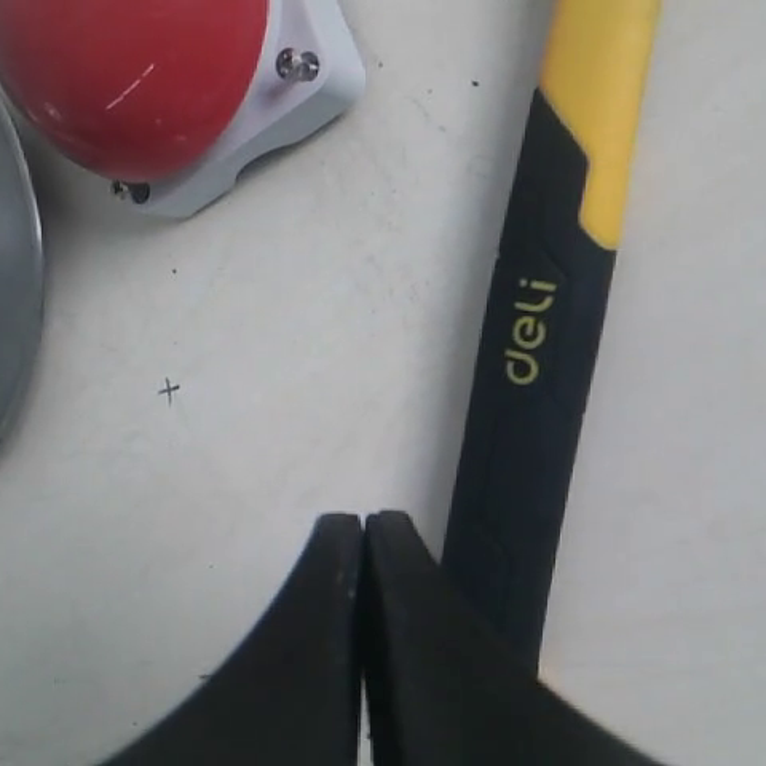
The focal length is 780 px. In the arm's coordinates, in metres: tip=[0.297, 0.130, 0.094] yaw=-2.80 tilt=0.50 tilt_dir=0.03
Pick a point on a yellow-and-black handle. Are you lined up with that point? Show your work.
Yellow-and-black handle: at (565, 216)
Spot straight below the gripper: (522, 422)
Error right in the image ≈ 0.005 m
Error up in the image ≈ 0.051 m
Image right, in the arm's axes = (cos(yaw), sin(yaw)) = (cos(-2.80), sin(-2.80)) = (-0.942, -0.335)
Image up, in the arm's axes = (-sin(yaw), cos(yaw)) = (0.335, -0.942)
Move = error right × image right + error up × image up = 0.005 × (-0.942, -0.335) + 0.051 × (0.335, -0.942) = (0.012, -0.050) m
New position = tip + move = (0.297, 0.130) + (0.012, -0.050) = (0.309, 0.080) m
Distance to move = √(0.012² + (-0.050)²) = 0.051 m
Lined up (within 0.02 m)? 0.051 ≥ 0.02, so no
